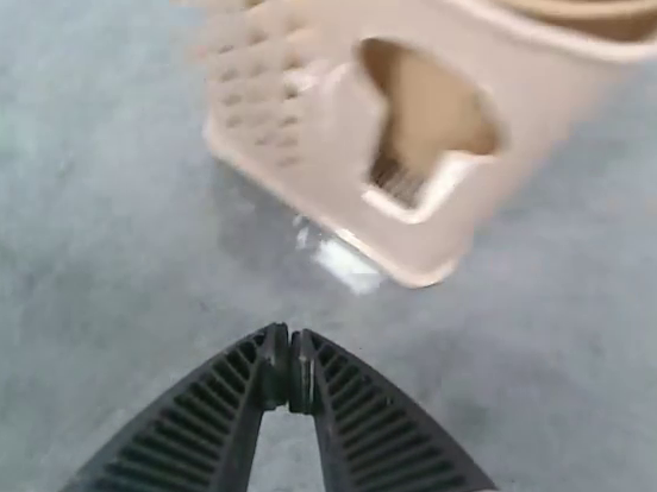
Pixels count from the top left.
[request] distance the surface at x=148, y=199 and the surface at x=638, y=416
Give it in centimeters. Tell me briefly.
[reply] Somewhere around 24.8 cm.
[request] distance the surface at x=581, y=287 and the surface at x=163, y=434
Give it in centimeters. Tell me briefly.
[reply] Somewhere around 22.7 cm.
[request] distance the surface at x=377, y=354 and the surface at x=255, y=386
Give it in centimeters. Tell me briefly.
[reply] Somewhere around 13.9 cm.
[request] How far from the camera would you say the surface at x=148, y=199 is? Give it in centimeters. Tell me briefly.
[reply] That's 26.2 cm.
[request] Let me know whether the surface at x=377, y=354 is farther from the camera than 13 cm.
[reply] yes
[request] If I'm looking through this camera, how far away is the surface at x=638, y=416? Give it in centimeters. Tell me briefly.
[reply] 23.9 cm or so.
